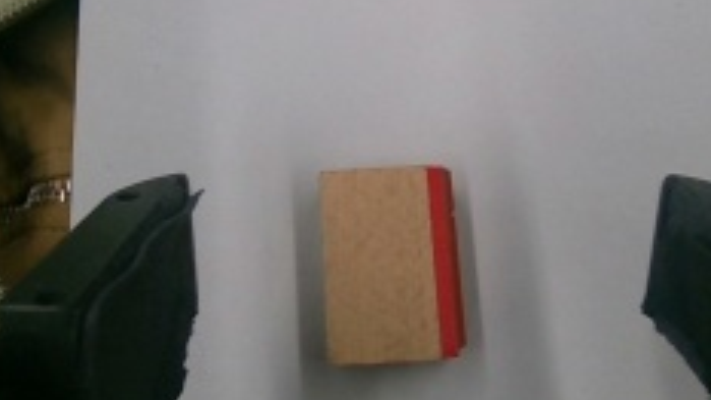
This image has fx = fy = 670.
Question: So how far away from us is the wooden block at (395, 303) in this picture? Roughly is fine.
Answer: The estimated depth of the wooden block at (395, 303) from the camera is 12 cm.

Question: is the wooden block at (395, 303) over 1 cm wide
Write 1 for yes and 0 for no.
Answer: 1

